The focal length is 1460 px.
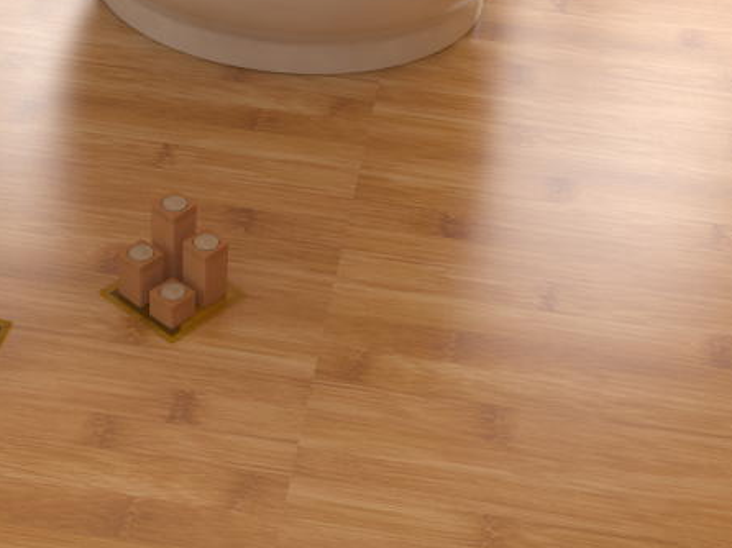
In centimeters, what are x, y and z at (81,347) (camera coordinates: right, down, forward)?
(-37, 9, 186)

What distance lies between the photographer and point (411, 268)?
204 centimetres

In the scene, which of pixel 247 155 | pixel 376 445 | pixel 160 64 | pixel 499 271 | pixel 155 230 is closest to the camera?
pixel 376 445

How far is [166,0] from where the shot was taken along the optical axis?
2273 mm

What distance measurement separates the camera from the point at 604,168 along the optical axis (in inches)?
89.5

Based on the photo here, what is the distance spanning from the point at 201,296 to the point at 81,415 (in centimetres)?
25

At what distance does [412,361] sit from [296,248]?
270mm

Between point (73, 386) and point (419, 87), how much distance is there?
877 millimetres

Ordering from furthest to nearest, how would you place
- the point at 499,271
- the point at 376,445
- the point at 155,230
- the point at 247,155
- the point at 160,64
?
the point at 160,64, the point at 247,155, the point at 499,271, the point at 155,230, the point at 376,445

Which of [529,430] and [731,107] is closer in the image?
[529,430]

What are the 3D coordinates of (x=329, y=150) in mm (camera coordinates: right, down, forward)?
(-57, -191, 2243)

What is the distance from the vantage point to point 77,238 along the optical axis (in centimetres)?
202

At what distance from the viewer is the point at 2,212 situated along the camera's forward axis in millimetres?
2053

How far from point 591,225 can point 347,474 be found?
0.64 metres

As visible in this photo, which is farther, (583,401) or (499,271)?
(499,271)

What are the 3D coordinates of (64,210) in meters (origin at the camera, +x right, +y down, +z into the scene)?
(-0.43, -0.09, 2.07)

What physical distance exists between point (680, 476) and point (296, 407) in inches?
18.7

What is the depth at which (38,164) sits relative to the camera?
2.15m

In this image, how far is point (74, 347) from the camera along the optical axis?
1856 mm

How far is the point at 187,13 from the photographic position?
2300 millimetres

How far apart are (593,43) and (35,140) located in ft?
3.26

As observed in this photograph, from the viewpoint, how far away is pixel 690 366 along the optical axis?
6.35 feet

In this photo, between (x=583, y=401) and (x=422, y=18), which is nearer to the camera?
(x=583, y=401)
